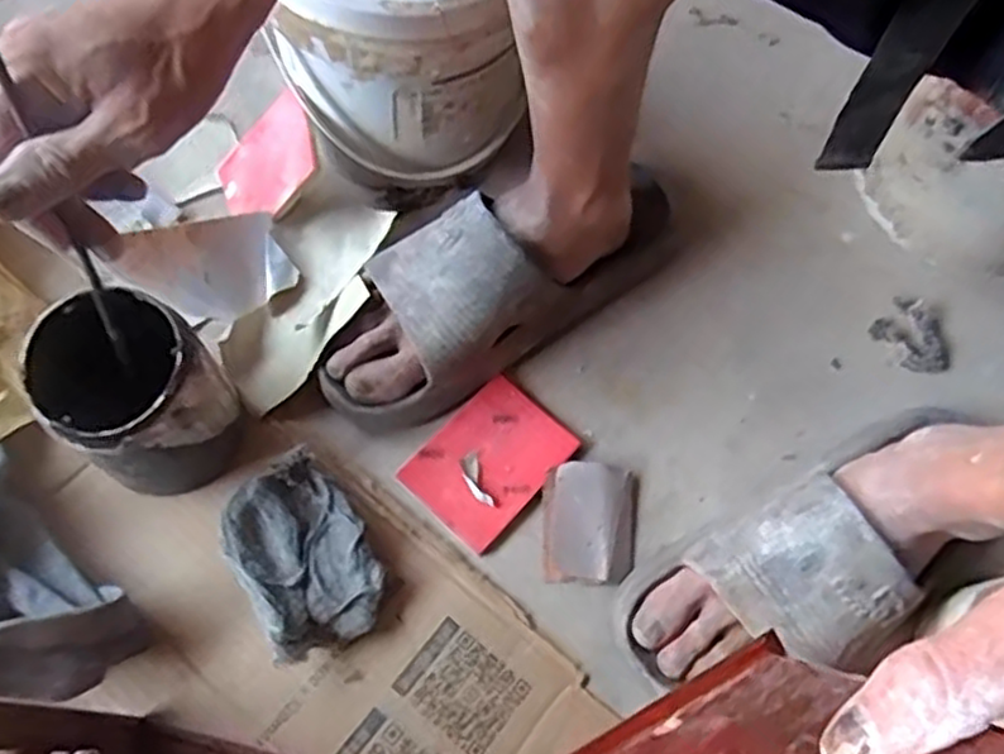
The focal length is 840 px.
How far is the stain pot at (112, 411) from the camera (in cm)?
48.5
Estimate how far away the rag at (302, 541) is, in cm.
50.2
